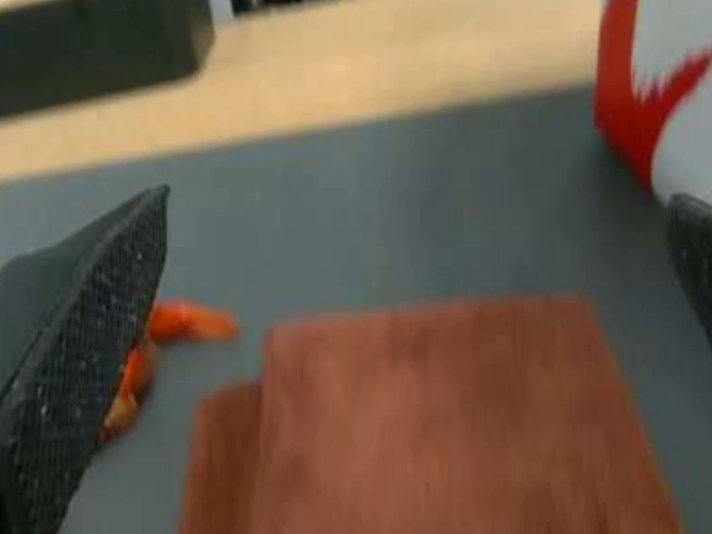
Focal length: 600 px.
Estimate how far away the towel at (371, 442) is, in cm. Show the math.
Actual size ~ 15.8 cm
Edges: (193, 444), (650, 441)
Size in pixels = sqrt((650 - 193)**2 + (444 - 441)**2) = 457 px
Distance = focal length * actual size / size in pixels = 600 * 15.8 / 457 = 20.7 cm
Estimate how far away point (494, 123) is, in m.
0.397
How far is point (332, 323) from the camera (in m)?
0.248
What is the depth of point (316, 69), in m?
0.527
